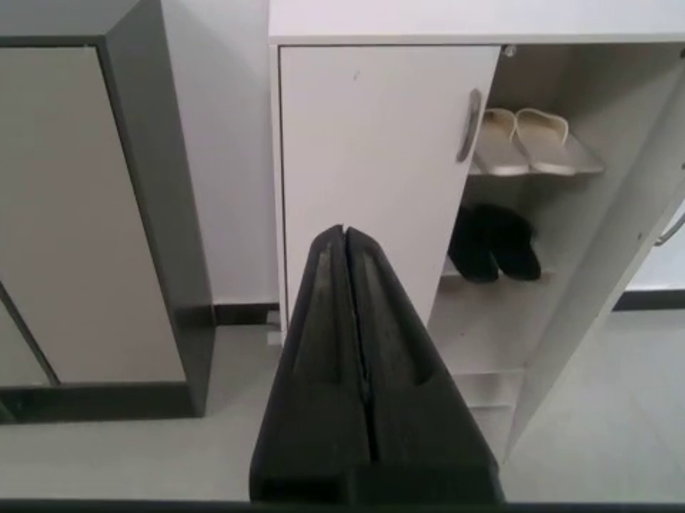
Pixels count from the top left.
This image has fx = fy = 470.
Given 220 centimetres, is pixel (650, 429) nearer the camera than that? Return a boolean.
true

So how far away from us is pixel (226, 255) in this picture (centimeters)?
I'd say 110.5 centimetres.

How far away from the viewer does pixel (134, 271) sit (centimeters)?
About 73.6 centimetres.

What's the depth to pixel (368, 200) (centimeters)?
About 74.5 centimetres from the camera.

Depth of pixel (211, 178) from the viewer (centimeters)?
It's about 97.4 centimetres away.

What distance separates pixel (211, 178) from pixel (368, 200) (centimeters)?
Roughly 39.7 centimetres in a straight line.

Using depth, how far is pixel (650, 429) from pixel (80, 482) (centimeters)?
They're about 125.4 centimetres apart.

What's the distance from my viewpoint to pixel (80, 482) (centimeters)?
Roughly 89.0 centimetres.

